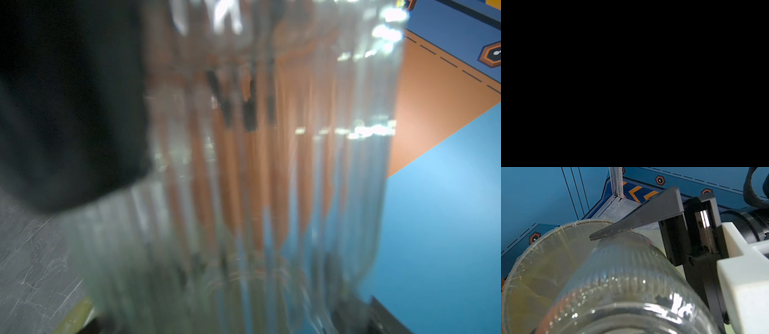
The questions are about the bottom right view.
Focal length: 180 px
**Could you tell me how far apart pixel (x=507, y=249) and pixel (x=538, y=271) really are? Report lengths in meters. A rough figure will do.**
It comes to 0.23 m.

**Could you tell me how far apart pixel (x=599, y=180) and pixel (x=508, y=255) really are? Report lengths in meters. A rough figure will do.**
It comes to 0.44 m.

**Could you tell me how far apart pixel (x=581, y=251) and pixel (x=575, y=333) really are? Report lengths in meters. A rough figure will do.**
It comes to 0.36 m.

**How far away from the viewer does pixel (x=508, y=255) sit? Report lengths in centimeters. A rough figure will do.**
About 52 cm.

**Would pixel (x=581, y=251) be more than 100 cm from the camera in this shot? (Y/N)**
N

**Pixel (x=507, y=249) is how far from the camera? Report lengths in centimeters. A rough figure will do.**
Approximately 50 cm.

